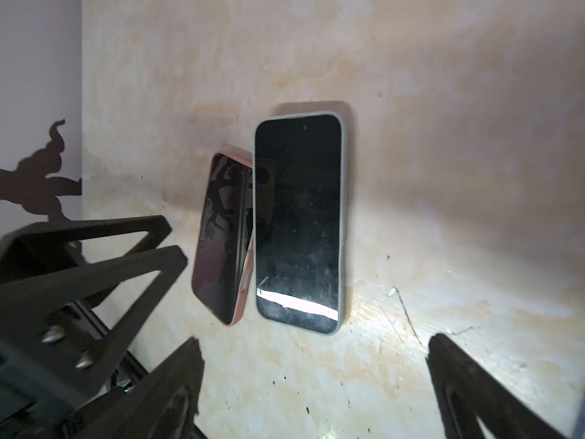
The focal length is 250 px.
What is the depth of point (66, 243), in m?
0.158
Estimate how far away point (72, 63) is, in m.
0.469
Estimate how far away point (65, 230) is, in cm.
15.7
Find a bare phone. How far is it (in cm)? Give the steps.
Location: (221, 275)
Edges: (215, 315), (240, 155)
Span in the image = √((240 - 215)² + (315 - 155)²) = 162 px
Real span ≈ 15.1 cm
Distance from the camera = focal length · real span / span in the image = 250 · 15.1 / 162 = 23.3 cm
